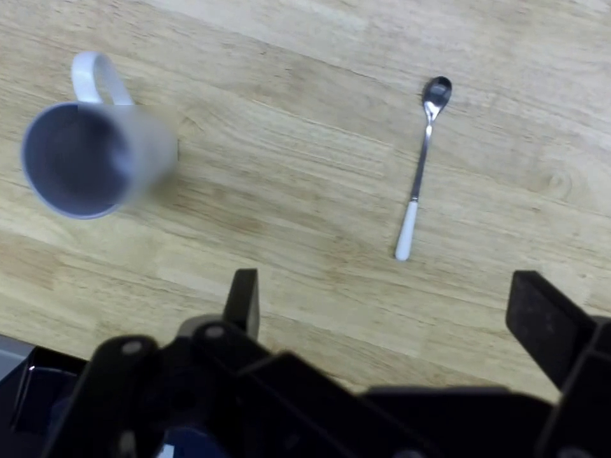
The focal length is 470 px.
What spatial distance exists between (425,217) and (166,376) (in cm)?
38.6

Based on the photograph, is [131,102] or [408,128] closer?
[131,102]

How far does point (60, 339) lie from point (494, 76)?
1.704 ft

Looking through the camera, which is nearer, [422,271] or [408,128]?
[408,128]

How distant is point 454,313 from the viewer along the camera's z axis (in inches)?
19.15

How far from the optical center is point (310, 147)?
448 mm

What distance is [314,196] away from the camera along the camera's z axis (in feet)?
1.51

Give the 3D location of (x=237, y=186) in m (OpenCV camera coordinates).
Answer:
(-0.067, -0.042, 0.460)

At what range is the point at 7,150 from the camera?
1.509ft

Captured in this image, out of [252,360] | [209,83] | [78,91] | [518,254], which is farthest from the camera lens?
[518,254]

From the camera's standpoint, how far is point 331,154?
44.9 cm

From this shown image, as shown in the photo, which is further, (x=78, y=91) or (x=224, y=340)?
(x=78, y=91)

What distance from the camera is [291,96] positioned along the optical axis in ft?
1.43

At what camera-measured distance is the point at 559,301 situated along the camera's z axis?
0.13m

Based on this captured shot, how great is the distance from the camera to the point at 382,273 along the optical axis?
47.7 cm

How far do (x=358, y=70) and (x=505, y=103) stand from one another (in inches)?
5.44

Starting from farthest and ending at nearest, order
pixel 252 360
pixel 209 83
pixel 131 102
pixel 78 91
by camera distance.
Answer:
pixel 209 83 > pixel 131 102 > pixel 78 91 > pixel 252 360

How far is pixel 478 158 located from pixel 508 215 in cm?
6.4

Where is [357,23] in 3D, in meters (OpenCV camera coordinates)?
(0.046, -0.184, 0.419)

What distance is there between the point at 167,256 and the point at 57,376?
53.9 centimetres

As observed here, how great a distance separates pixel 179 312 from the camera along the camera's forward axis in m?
0.50

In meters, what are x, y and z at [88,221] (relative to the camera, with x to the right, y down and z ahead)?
(-0.222, -0.007, 0.475)

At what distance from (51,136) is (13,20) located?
0.560 feet
